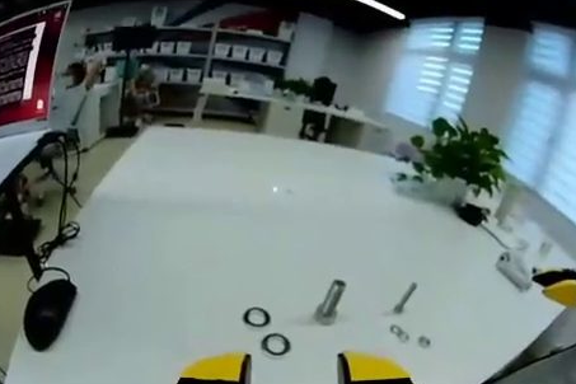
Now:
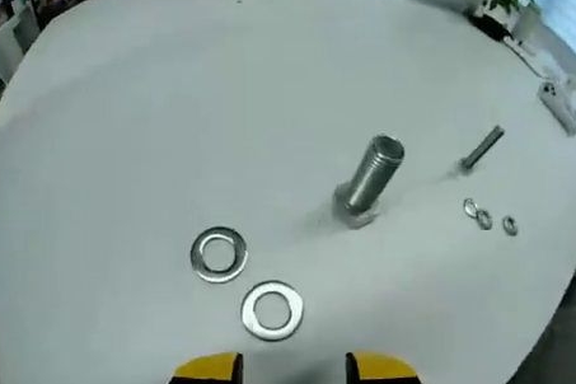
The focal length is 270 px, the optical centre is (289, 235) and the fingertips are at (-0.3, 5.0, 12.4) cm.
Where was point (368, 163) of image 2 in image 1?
[330, 289]
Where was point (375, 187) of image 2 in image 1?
[333, 303]
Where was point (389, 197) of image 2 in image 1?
[346, 315]
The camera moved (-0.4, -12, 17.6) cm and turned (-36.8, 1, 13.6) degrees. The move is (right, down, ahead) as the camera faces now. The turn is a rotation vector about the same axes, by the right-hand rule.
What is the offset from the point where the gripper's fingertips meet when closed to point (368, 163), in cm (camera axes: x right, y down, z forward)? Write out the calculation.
In image 1: (330, 289)
Lens distortion: too large to triangulate
Depth ≈ 13.2 cm
Right of the camera ≈ 4.1 cm
Down from the camera ≈ -3.7 cm
From the fingertips = (right, down, depth) − fingertips = (4.1, -3.7, 13.2) − (-0.3, 5.0, 12.4) = (4.4, -8.7, 0.8) cm
Is that point where the fingertips would close? no
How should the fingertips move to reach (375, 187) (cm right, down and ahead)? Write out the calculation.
In image 1: (333, 303)
Lens distortion: small
Corrected for the turn = (333, 303) rotated by (36.8, -1, -13.6) degrees = (324, 111)
Shift in y = 111 − 187 = -76 px
Pixels from centre = 111 − 235 = -124 px
Depth = (focal length × move down − pixels from centre × move ahead) ÷ shift = (270 × (-12) − (-124) × 17.6) ÷ (-76) = (-3240 − (-2182.4)) ÷ (-76) = -1057.6 ÷ (-76) = 13.9 cm
Right of the camera ≈ 4.7 cm
Down from the camera ≈ -2.6 cm
From the fingertips = (right, down, depth) − fingertips = (4.7, -2.6, 13.9) − (-0.3, 5.0, 12.4) = (5.0, -7.6, 1.5) cm
Is that point where the fingertips would close? no
